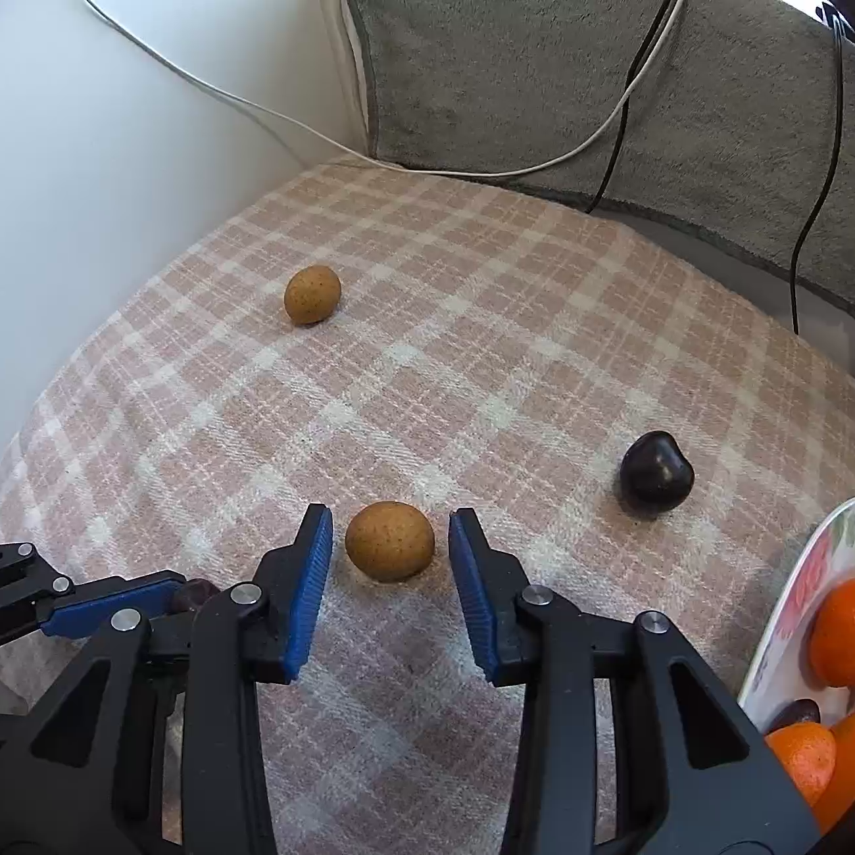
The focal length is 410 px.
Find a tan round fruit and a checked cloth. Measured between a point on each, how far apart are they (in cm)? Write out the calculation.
Tan round fruit: at (390, 540), depth ~ 11.7 cm
Checked cloth: at (482, 342), depth ~ 17.3 cm
Difference in the image plane ~ 8.0 cm
Depth difference = 17.3 - 11.7 = 5.6 cm
Straight-line distance = sqrt(difference in the image plane**2 + depth difference**2) = sqrt(8.0**2 + 5.6**2) = 9.8 cm
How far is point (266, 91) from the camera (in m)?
0.233
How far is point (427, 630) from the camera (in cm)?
11.4
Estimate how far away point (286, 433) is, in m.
0.163
